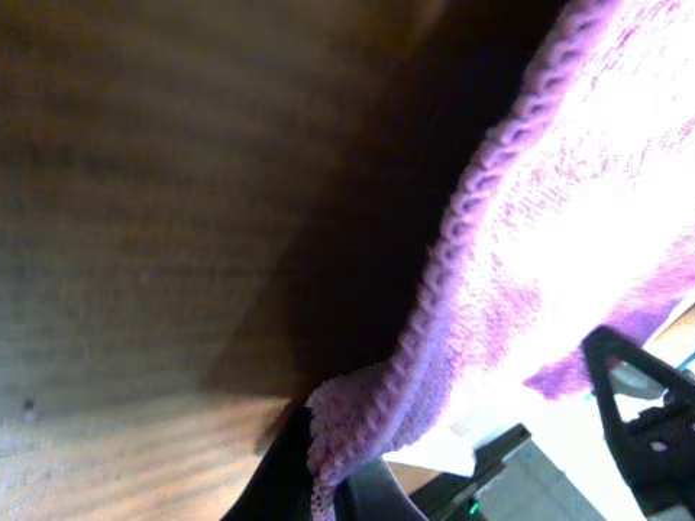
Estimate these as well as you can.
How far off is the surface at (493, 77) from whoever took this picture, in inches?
2.8
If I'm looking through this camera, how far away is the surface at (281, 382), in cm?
9.6
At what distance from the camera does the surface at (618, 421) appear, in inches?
10.3
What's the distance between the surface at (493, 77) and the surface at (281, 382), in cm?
6.8
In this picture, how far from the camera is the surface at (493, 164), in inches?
2.9
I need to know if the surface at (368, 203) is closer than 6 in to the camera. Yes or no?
yes
